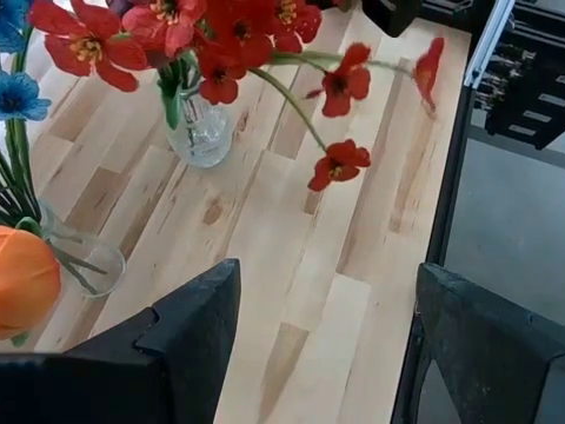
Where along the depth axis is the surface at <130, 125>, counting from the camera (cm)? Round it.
49 cm
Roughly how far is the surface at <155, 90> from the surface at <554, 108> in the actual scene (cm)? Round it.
64 cm
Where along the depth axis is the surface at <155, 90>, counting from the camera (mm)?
515 mm
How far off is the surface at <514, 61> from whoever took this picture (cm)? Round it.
59 cm
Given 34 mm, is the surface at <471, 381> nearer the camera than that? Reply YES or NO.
NO
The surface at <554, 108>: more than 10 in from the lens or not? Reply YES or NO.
YES
